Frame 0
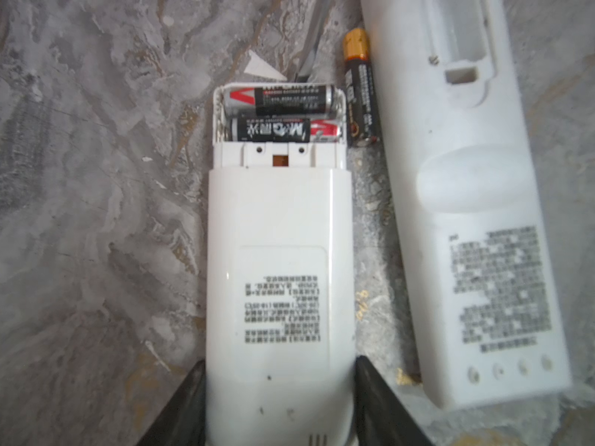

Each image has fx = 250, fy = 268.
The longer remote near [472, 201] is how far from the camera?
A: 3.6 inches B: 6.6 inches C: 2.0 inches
A
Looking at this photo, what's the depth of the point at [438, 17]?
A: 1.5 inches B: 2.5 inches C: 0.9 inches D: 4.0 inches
D
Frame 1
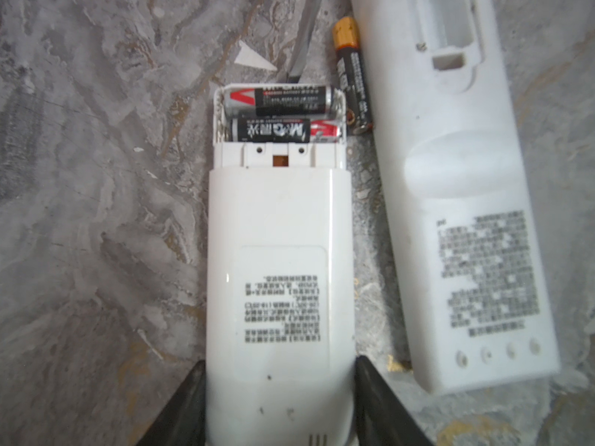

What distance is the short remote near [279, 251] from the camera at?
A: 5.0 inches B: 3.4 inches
B
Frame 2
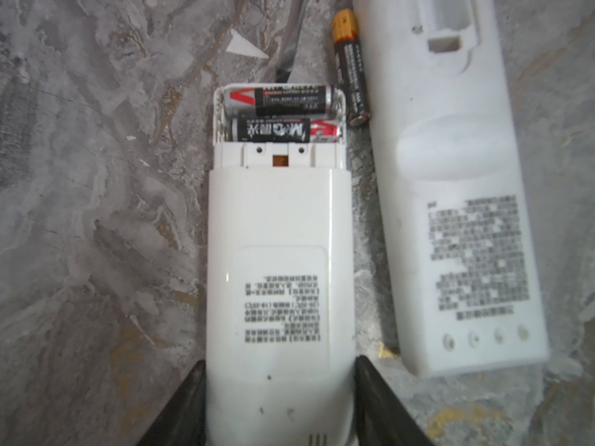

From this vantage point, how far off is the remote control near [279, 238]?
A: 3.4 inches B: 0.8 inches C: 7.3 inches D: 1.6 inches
A
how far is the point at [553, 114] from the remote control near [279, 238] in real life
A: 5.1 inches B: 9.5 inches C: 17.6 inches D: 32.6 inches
A
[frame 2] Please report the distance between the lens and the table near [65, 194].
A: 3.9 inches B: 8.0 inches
A
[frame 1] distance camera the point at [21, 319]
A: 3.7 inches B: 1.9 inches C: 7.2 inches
A
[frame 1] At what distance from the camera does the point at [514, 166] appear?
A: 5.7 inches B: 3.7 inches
B
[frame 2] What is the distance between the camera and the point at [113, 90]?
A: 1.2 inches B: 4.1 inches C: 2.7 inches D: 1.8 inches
B
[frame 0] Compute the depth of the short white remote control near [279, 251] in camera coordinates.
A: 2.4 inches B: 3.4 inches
B
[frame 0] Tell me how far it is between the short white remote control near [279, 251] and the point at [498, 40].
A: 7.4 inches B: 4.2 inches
B
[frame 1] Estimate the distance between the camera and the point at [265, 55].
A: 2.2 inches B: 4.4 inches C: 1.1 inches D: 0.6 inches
B
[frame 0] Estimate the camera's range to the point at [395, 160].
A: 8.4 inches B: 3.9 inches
B
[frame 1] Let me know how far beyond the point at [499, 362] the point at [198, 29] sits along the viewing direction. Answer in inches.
0.8 inches.
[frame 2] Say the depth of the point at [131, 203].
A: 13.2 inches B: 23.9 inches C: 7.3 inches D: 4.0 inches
D
